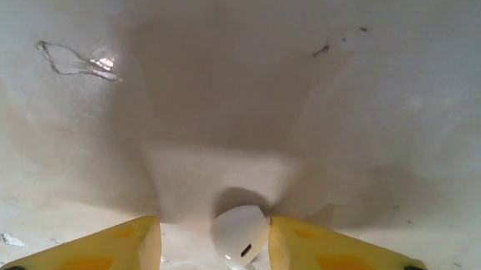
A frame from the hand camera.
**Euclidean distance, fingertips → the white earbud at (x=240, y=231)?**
0.9 cm

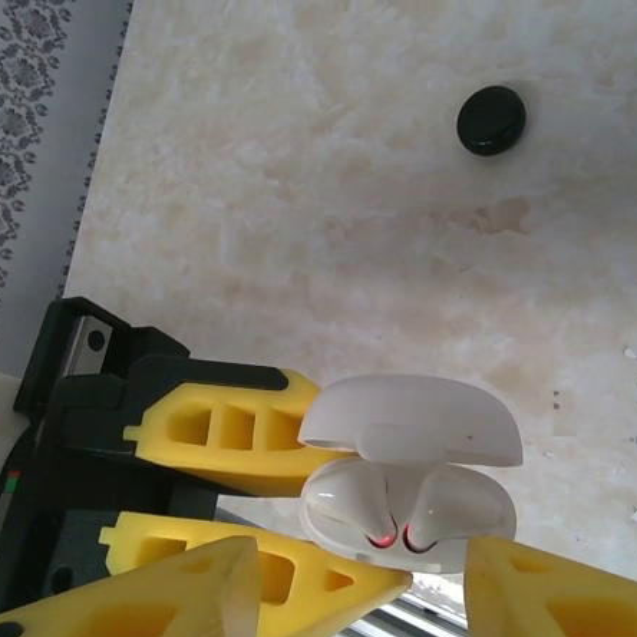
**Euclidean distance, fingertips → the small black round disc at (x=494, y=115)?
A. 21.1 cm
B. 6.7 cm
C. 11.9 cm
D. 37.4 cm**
D

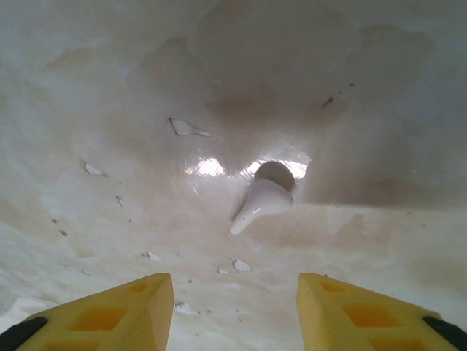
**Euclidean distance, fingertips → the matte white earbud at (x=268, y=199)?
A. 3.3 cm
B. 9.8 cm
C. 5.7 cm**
A

